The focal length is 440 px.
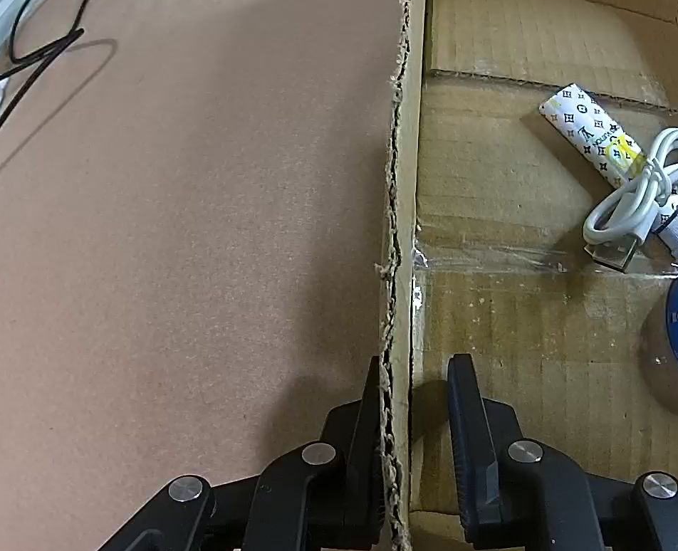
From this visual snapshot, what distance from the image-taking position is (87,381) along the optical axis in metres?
0.146

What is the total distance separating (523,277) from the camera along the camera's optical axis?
134 millimetres

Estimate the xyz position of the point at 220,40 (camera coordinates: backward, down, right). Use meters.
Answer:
(-0.192, -0.114, -0.064)

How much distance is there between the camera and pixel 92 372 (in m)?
0.146

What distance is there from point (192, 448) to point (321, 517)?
0.080m

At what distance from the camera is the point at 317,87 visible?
174mm

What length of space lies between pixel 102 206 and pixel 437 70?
15.3 centimetres

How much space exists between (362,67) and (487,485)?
0.549 ft

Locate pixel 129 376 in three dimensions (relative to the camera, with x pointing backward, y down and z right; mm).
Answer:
(-145, 36, -77)

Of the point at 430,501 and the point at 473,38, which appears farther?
the point at 473,38

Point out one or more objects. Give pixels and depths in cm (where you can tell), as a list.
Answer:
- coiled white USB cable [644,196]
- patterned white stick [588,129]: 14.1 cm
- open cardboard box [574,19]: 17.2 cm

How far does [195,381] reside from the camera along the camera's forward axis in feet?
0.465

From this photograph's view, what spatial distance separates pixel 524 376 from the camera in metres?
0.125

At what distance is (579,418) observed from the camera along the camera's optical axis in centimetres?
11.7

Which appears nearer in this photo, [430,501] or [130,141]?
[430,501]

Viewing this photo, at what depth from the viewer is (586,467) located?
113 mm

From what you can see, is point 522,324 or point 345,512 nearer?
point 345,512

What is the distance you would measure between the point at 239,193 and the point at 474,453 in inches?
4.85
